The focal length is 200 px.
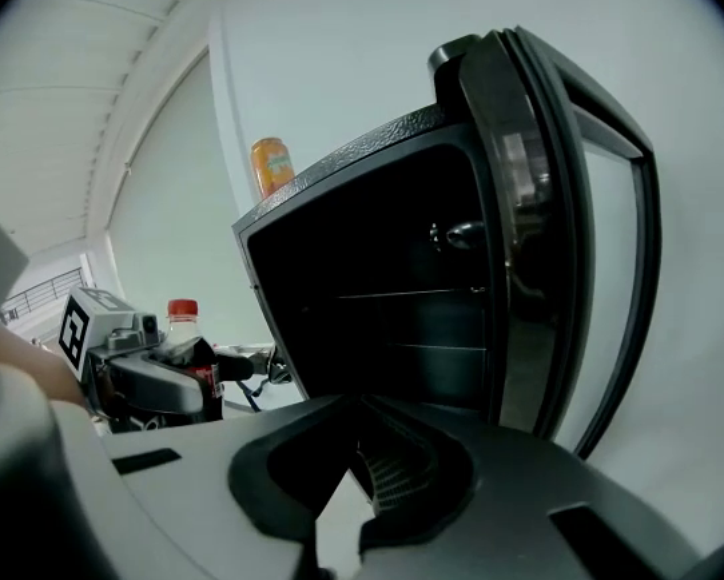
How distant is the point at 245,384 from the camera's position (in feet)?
3.829

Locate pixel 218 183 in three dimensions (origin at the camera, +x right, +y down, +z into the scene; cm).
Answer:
(-72.4, -54.3, 83.5)

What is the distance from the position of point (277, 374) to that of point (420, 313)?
865 millimetres

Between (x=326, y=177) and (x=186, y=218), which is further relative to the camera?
(x=186, y=218)

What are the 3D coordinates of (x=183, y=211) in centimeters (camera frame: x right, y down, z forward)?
(-112.9, -50.6, 99.6)

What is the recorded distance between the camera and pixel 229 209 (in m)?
0.862

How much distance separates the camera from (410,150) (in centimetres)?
13.9

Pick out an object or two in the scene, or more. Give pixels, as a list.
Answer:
- fridge door (556,225)

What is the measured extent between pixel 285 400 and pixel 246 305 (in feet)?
1.975

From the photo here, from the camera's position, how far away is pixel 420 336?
0.538 m

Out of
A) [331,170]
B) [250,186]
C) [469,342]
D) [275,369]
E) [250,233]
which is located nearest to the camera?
[331,170]

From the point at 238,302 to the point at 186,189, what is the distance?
2.581 ft

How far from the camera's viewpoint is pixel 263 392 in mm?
1114

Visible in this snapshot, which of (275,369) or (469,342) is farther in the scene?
(275,369)

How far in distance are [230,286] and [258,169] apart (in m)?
0.979

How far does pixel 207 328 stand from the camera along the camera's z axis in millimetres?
1296

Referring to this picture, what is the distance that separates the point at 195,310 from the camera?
16.5 cm

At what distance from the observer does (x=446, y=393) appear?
1.821 ft
